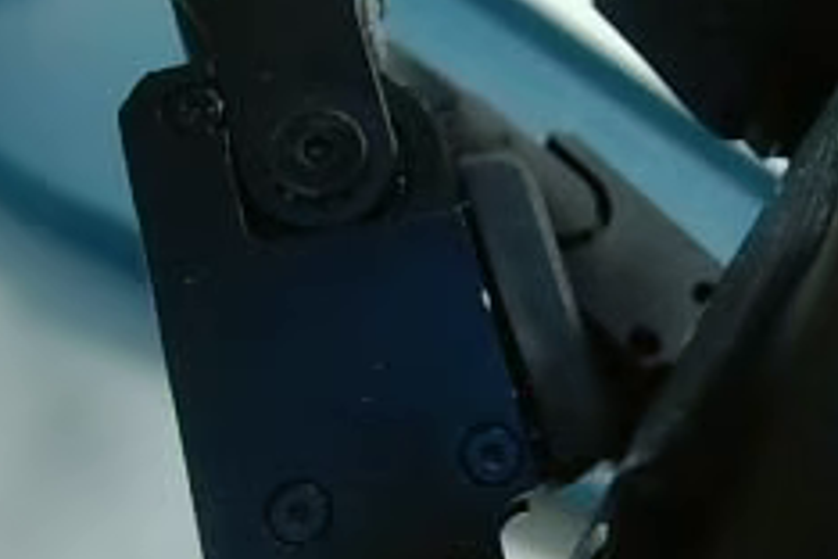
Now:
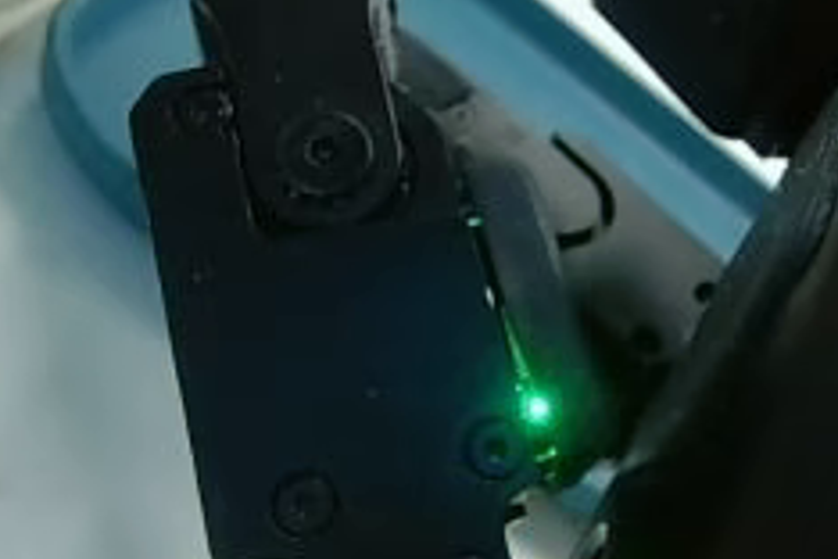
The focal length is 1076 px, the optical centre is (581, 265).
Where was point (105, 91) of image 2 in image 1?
out of view
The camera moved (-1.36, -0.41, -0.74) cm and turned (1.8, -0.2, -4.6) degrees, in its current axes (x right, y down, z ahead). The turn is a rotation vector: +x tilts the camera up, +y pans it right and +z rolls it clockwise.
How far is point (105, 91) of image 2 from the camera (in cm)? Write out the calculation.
In image 1: out of view, so can't triangulate
Estimated depth ≈ 18.0 cm
